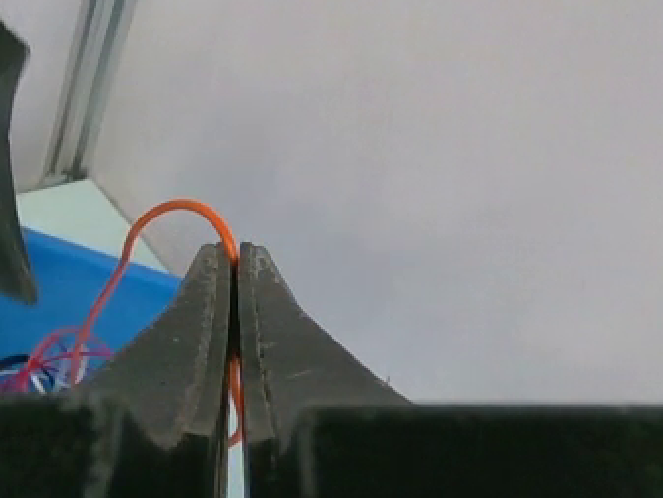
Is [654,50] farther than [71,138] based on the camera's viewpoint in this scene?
No

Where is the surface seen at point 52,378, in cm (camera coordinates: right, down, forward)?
(-17.5, 8.1, 47.8)

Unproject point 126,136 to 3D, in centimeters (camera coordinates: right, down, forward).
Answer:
(-17.5, -9.7, 64.3)

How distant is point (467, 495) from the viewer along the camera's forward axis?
0.113 feet

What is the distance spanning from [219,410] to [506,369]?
1.320 ft

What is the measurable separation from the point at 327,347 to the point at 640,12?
1.060 ft

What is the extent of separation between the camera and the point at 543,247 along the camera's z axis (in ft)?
1.396

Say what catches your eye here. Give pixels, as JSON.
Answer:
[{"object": "thin orange cable", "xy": [227, 235]}]

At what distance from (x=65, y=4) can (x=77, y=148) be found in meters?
0.139

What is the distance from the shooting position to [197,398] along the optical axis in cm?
7.9

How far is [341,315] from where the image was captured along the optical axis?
1.757 ft

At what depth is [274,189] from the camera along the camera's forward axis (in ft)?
1.791

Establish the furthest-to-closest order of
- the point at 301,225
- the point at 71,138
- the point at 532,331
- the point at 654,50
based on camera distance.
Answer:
the point at 71,138
the point at 301,225
the point at 532,331
the point at 654,50

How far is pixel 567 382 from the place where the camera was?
1.439 ft

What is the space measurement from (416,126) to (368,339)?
0.149 meters

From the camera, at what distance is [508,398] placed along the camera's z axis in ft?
1.530

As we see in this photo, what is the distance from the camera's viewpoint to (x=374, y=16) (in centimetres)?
45.3

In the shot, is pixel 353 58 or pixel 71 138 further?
pixel 71 138
